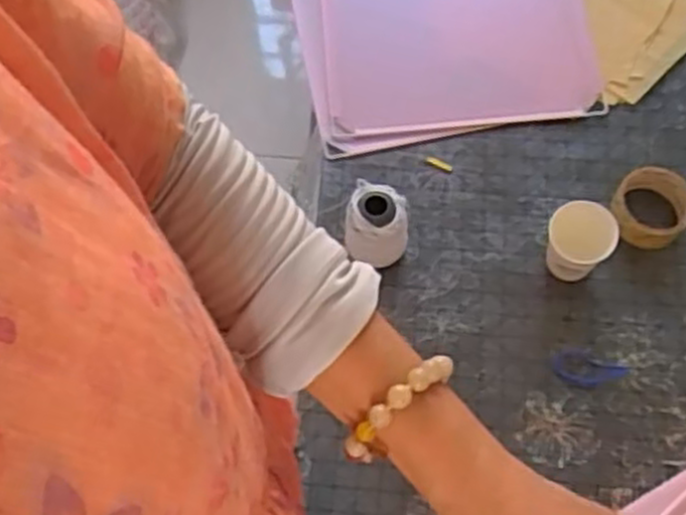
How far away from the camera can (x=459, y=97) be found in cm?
115.4

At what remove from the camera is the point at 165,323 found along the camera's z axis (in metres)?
0.221

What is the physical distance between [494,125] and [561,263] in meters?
0.221

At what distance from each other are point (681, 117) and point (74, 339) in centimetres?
98.8

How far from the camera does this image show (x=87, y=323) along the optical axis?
0.655ft

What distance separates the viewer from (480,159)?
3.286 ft

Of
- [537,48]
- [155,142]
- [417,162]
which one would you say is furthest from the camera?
[537,48]

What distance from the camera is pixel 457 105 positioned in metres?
1.150

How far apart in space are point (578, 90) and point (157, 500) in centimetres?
98.9

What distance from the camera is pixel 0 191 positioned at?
0.632 ft

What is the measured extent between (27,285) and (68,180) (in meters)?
0.036

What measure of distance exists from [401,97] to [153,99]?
0.903 metres

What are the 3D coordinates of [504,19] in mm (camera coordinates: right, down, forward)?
(231, -339, 1131)

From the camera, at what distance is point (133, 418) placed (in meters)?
0.203

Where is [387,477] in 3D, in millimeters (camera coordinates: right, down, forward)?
(48, 236, 853)

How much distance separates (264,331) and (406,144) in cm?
69.9

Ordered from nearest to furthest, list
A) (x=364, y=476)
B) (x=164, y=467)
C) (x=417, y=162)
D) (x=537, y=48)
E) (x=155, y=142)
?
(x=164, y=467), (x=155, y=142), (x=364, y=476), (x=417, y=162), (x=537, y=48)

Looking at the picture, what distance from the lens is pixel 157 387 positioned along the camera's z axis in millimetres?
211

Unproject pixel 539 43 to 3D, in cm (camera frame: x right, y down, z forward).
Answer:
(27.6, -30.1, 111.3)

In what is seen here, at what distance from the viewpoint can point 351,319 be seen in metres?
0.342

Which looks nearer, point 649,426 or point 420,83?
point 649,426

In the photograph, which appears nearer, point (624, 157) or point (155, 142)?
point (155, 142)

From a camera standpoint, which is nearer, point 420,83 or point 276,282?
point 276,282
